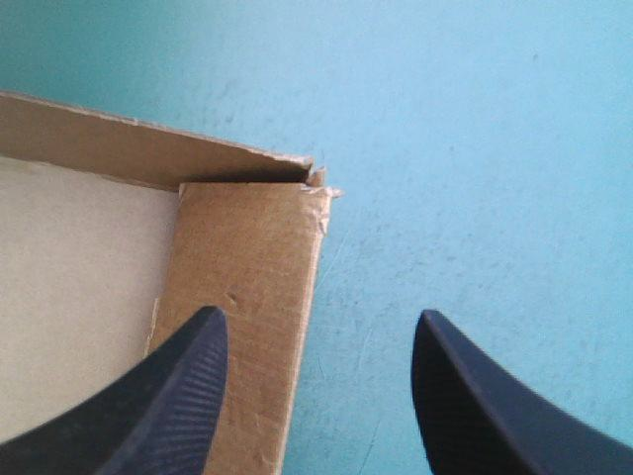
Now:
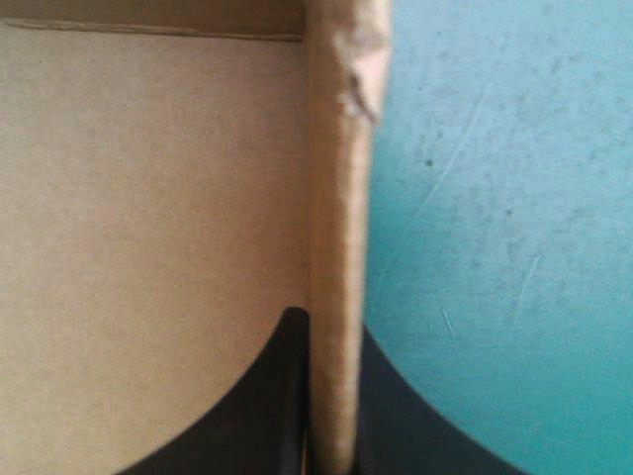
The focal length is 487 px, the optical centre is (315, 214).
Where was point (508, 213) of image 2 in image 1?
[356, 303]
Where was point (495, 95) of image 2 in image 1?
[349, 239]
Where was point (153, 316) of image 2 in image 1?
[141, 354]
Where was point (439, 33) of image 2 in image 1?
hidden
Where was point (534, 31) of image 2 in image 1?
[368, 210]
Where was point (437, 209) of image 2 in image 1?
[319, 298]
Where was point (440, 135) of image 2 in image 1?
[322, 257]
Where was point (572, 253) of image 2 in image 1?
[389, 328]
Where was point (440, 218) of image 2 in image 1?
[320, 303]
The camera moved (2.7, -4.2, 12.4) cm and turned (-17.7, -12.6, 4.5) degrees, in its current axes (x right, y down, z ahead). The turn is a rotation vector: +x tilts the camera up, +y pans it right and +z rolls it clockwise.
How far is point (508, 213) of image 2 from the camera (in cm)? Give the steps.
In image 1: (356, 303)
Lens distortion: small
With the camera's turn undone = (356, 303) rotated by (17.7, 12.6, -4.5) degrees = (469, 143)
Shift in y = 143 - 213 = -70 px
Pixels from centre = 143 - 214 = -71 px
Depth = (focal length * move down - pixels from centre * move ahead) / shift = (487 * (-4.2) - (-71) * 12.4) / (-70) = (-2045.4 - (-880.4)) / (-70) = -1165 / (-70) = 16.6 cm
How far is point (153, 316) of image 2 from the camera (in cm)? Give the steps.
In image 1: (141, 354)
Lens distortion: small
With the camera's turn undone = (141, 354) rotated by (17.7, 12.6, -4.5) degrees = (264, 204)
Shift in y = 204 - 316 = -112 px
Pixels from centre = 204 - 214 = -10 px
Depth = (focal length * move down - pixels from centre * move ahead) / shift = (487 * (-4.2) - (-10) * 12.4) / (-112) = (-2045.4 - (-124)) / (-112) = -1921.4 / (-112) = 17.2 cm
